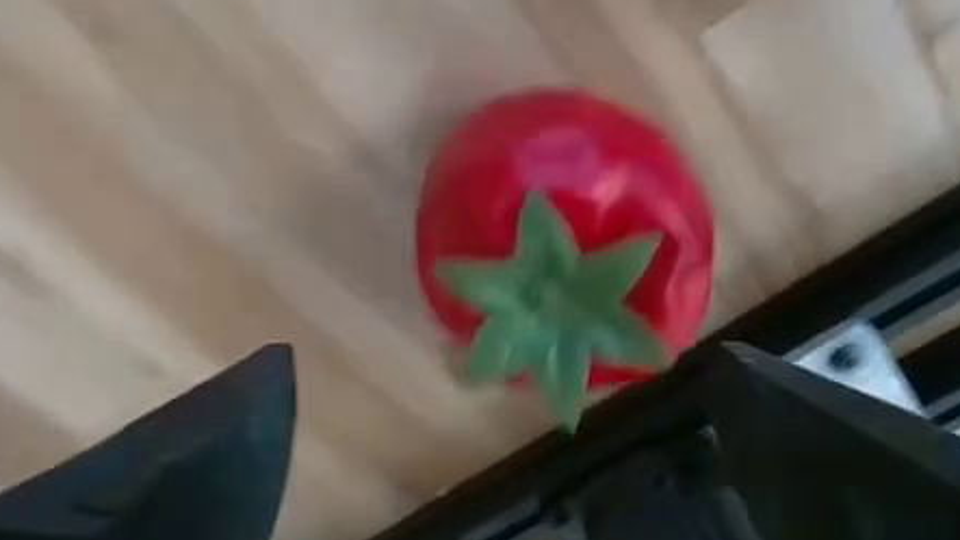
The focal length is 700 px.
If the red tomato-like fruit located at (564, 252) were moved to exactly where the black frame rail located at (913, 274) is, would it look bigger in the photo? no
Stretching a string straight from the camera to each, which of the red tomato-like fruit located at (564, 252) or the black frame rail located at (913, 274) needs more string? the black frame rail
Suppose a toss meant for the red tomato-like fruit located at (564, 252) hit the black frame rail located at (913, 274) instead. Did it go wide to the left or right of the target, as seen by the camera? right
